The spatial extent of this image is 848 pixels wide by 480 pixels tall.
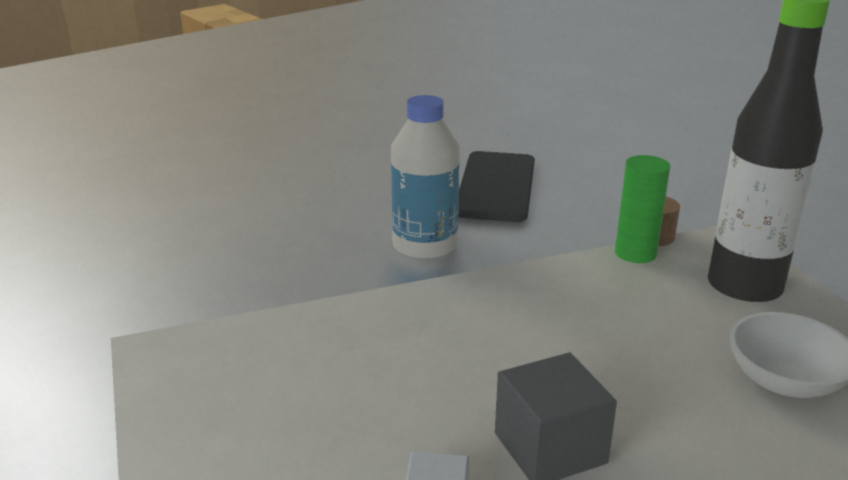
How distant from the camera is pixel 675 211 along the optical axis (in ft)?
2.437

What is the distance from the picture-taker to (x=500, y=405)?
52.5cm

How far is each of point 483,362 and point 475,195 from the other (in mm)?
254

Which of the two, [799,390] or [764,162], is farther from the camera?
[764,162]

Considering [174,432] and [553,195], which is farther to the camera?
[553,195]

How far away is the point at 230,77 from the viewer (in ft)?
3.813

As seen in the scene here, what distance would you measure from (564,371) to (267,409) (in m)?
0.196

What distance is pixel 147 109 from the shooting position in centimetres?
105.5

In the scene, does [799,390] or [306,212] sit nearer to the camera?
[799,390]

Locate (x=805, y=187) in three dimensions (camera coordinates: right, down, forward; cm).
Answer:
(28.3, -3.9, 63.6)

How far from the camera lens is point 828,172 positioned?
894mm

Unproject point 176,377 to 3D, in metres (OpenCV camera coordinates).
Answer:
(-0.172, 0.095, 0.594)

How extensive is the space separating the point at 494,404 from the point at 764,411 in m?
0.177

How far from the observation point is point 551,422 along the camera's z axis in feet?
1.579

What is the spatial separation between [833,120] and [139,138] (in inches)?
32.08

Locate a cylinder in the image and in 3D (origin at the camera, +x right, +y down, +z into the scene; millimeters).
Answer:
(642,208), at (180, -26, 704)

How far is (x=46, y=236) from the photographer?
77.2 cm

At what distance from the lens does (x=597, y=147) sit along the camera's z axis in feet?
3.121

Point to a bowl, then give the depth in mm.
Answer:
(791, 354), 609 mm
